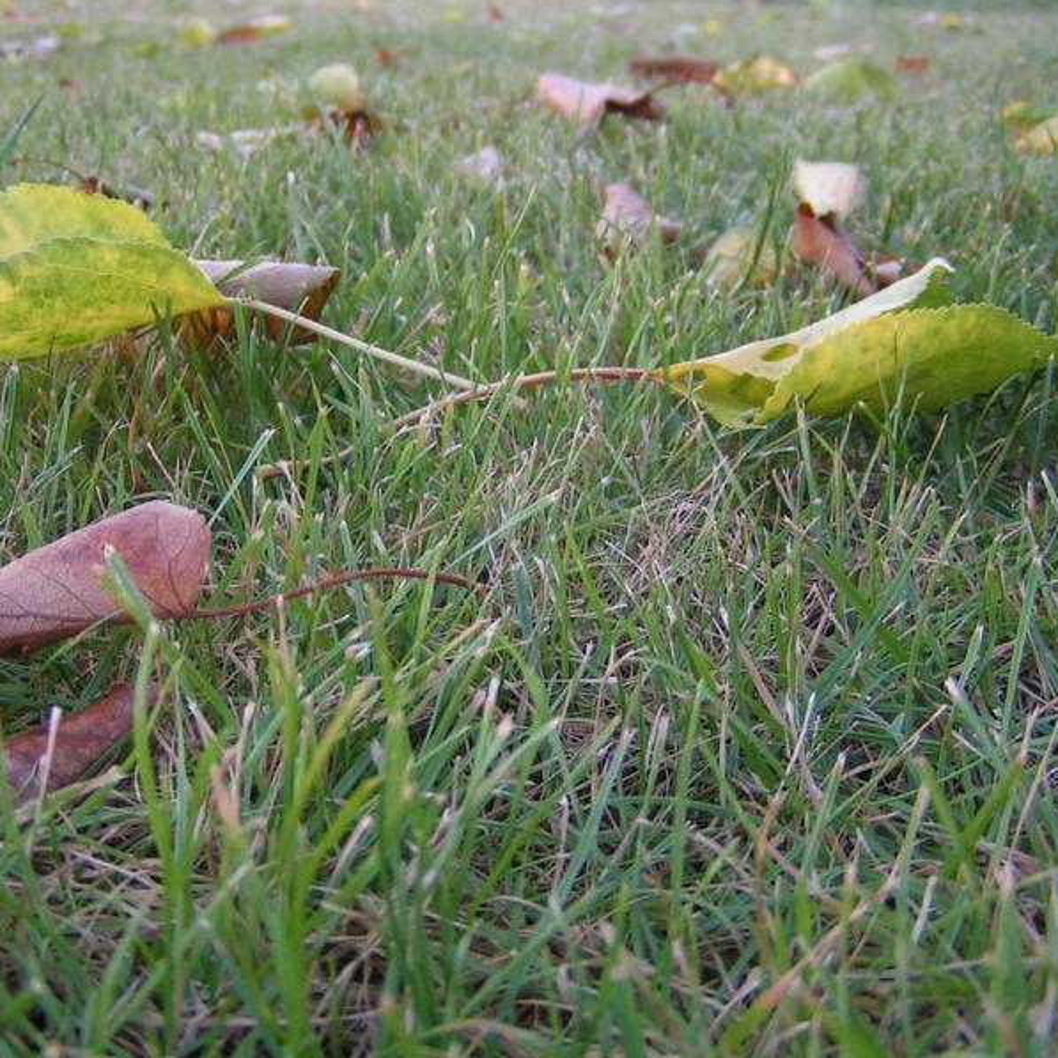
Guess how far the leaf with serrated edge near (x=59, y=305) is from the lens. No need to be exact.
323 mm
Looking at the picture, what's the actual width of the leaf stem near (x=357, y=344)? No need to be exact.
2 mm
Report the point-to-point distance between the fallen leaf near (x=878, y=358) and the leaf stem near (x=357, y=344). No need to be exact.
104 mm
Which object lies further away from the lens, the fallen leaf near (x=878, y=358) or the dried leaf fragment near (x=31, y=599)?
the fallen leaf
